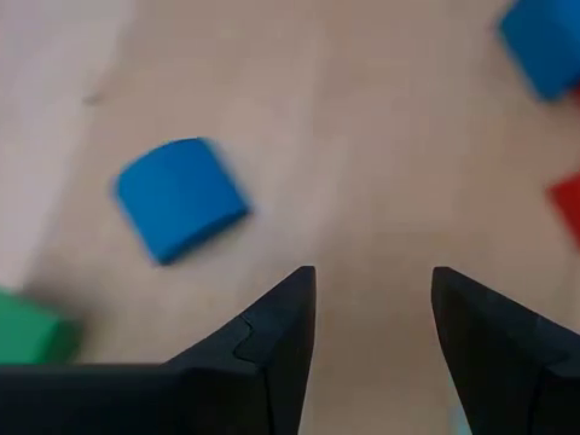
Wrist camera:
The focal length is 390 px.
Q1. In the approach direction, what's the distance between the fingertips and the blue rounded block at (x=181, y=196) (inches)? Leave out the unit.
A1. 0.7

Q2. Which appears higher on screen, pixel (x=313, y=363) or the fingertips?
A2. the fingertips

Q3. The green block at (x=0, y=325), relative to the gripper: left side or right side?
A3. left

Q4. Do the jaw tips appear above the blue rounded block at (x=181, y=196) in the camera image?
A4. no

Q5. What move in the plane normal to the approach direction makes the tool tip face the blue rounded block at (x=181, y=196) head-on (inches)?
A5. 2.2 left and 0.9 up

